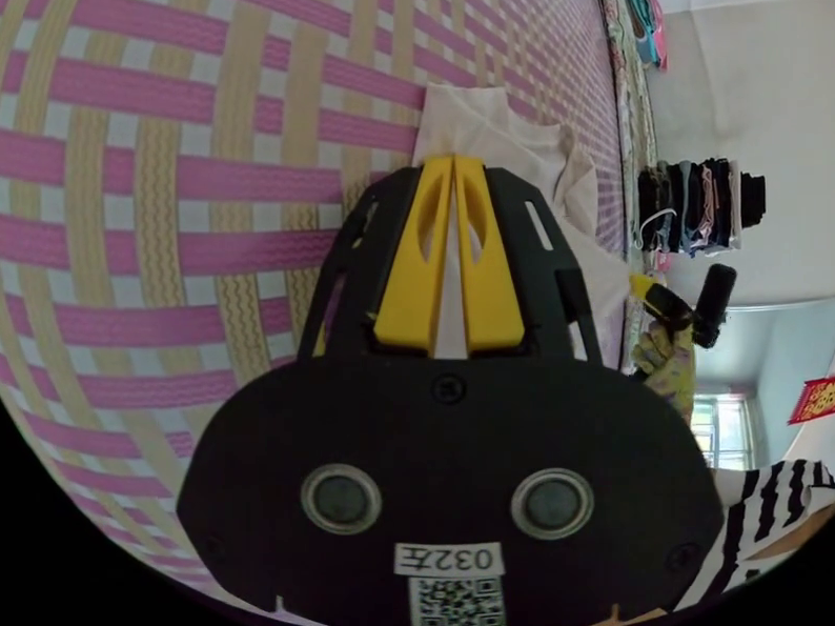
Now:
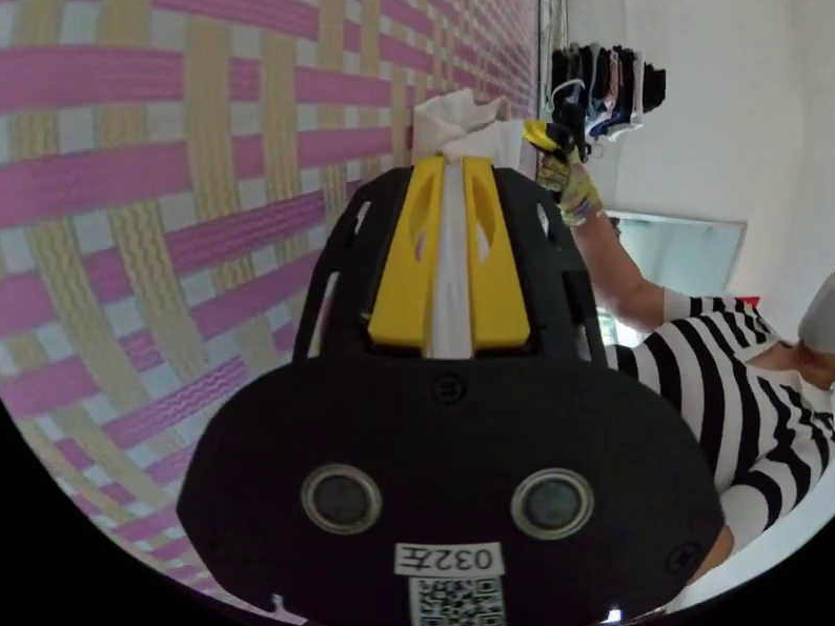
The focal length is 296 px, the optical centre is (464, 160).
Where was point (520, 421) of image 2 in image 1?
on the gripper
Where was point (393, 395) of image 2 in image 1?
on the gripper
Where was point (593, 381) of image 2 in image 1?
on the gripper
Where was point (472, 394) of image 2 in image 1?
on the gripper
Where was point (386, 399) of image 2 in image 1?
on the gripper
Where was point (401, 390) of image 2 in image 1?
on the gripper
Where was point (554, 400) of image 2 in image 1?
on the gripper
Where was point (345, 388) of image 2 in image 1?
on the gripper
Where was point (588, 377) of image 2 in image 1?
on the gripper
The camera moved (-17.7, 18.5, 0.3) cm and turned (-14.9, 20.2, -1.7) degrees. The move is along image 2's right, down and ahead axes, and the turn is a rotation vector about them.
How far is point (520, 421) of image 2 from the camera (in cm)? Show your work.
Match in image 1: it moves with the camera, so can't triangulate
Estimated depth ≈ 4.1 cm
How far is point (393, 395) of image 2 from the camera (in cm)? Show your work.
Match in image 1: it moves with the camera, so can't triangulate
Estimated depth ≈ 4.4 cm
